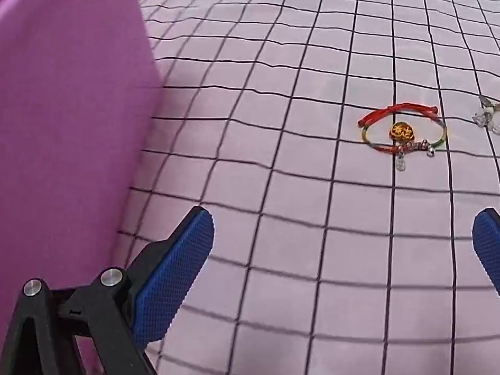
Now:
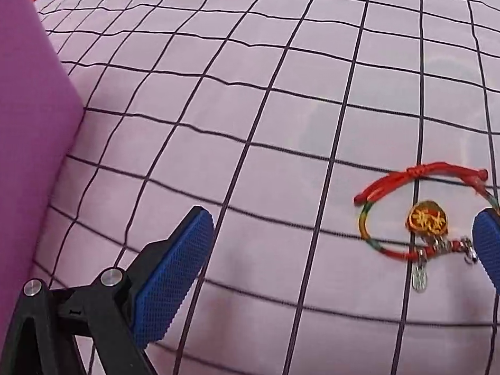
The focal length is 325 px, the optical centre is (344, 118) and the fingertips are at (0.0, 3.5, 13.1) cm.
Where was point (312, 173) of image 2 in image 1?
[331, 111]
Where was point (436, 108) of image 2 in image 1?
[403, 75]
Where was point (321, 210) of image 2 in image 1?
[339, 131]
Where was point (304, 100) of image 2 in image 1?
[321, 74]
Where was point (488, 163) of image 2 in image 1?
[438, 104]
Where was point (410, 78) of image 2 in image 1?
[386, 60]
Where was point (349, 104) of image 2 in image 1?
[349, 75]
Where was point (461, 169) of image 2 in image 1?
[420, 106]
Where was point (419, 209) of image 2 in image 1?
[396, 125]
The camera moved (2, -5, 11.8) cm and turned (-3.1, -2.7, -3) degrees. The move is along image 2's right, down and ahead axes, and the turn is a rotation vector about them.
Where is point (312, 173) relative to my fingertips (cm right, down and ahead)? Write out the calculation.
In image 1: (331, 111)
Lens distortion: small
Corrected for the turn = (331, 111) rotated by (3.1, 2.7, 3) degrees = (347, 93)
Parallax in y = 93 - 173 = -80 px
Pixels from centre = 93 - 118 = -25 px
Depth = (focal length * move down - pixels from centre * move ahead) / parallax = (325 * (-5) - (-25) * 11.8) / (-80) = (-1625 - (-295)) / (-80) = -1330 / (-80) = 16.6 cm
Right of the camera = (x - centre x) * depth / focal length = (312 - 344) * 16.6 / 325 = -1.6 cm
Down from the camera = (y - centre y) * depth / focal length = (173 - 118) * 16.6 / 325 = 2.8 cm
Offset = (right, down, depth) - fingertips = (-1.6, 2.8, 16.6) - (0.0, 3.5, 13.1) = (-1.6, -0.7, 3.5) cm
Is that point where the fingertips would close? no
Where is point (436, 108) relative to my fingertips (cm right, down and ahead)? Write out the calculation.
In image 1: (403, 75)
Lens distortion: small
Corrected for the turn = (403, 75) rotated by (3.1, 2.7, 3) degrees = (422, 60)
Parallax in y = 60 - 108 = -48 px
Pixels from centre = 60 - 118 = -58 px
Depth = (focal length * move down - pixels from centre * move ahead) / parallax = (325 * (-5) - (-58) * 11.8) / (-48) = (-1625 - (-684.4)) / (-48) = -940.6 / (-48) = 19.6 cm
Right of the camera ~ 5.7 cm
Down from the camera ~ -0.7 cm
Offset = (right, down, depth) - fingertips = (5.7, -0.7, 19.6) - (0.0, 3.5, 13.1) = (5.7, -4.2, 6.5) cm
Is that point where the fingertips would close? no
